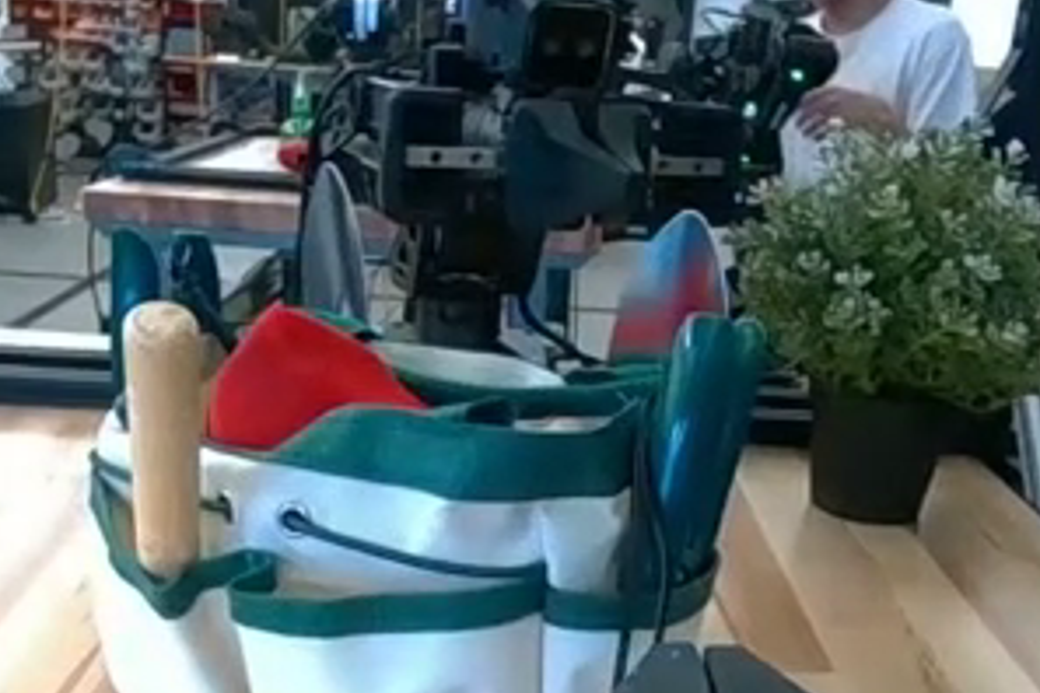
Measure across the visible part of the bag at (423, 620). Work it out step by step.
Real size ~ 19.0 cm
Opposite edges: (110, 669), (712, 576)
Apparent size = sqrt((712 - 110)**2 + (669 - 576)**2) = 609 px
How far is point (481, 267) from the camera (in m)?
0.715
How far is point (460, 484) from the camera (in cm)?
29.9
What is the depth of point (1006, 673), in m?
0.513
